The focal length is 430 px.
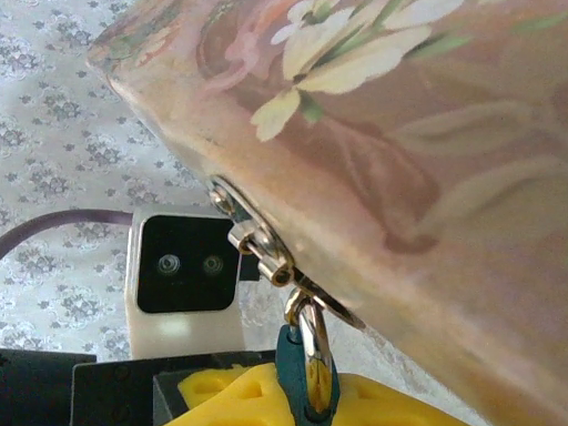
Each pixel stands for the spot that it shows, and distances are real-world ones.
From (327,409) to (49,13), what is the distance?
0.78m

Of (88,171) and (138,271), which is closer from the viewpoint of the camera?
(138,271)

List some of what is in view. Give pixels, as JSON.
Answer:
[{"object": "pink flowered box", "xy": [484, 133]}]

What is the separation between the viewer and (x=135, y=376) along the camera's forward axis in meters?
0.17

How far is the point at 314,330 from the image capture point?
7.7cm

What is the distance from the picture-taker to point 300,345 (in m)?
0.08

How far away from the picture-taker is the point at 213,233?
0.18 m

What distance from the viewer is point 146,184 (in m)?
0.70

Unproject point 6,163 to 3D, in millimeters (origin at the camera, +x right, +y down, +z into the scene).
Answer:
(-392, -69, 633)

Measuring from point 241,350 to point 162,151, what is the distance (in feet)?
1.88

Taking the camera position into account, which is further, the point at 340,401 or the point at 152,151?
the point at 152,151

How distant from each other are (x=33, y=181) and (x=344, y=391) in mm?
679

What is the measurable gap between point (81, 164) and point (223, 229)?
1.865ft

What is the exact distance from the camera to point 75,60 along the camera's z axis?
686 mm

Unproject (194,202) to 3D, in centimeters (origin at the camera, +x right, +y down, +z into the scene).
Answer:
(-14.7, -1.7, 72.6)

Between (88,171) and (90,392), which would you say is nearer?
(90,392)

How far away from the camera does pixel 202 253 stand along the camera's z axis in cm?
17.8

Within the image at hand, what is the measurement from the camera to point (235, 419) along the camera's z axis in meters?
0.07
